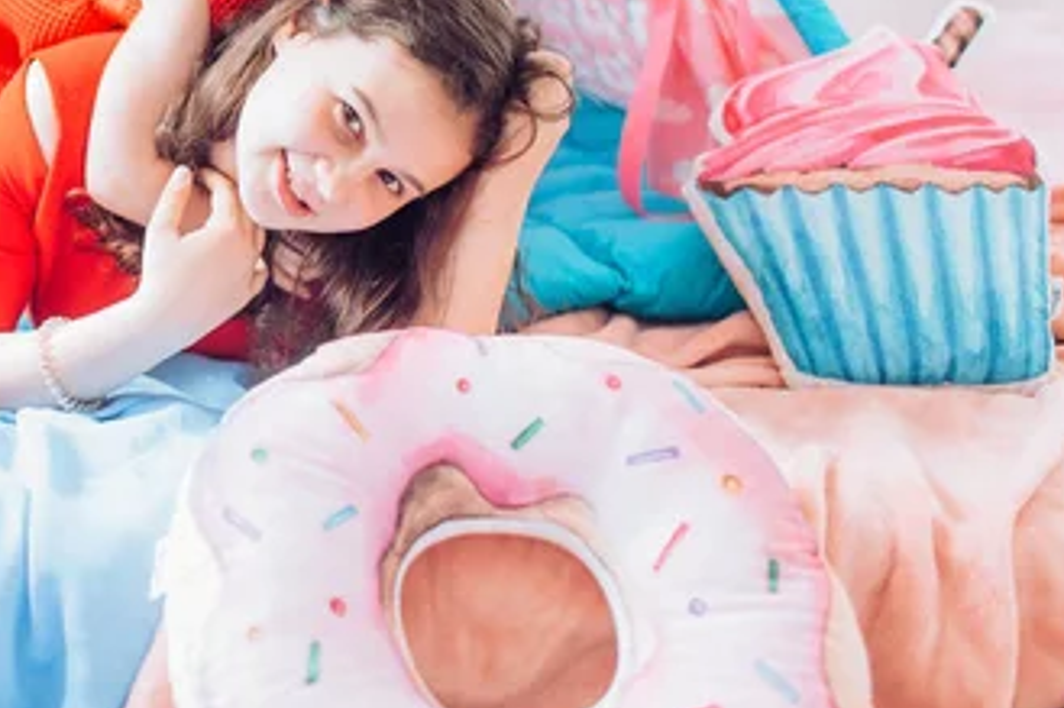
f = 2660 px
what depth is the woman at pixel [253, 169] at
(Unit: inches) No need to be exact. Approx. 75 inches.
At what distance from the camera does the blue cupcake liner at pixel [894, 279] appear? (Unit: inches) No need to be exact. Approx. 78 inches.
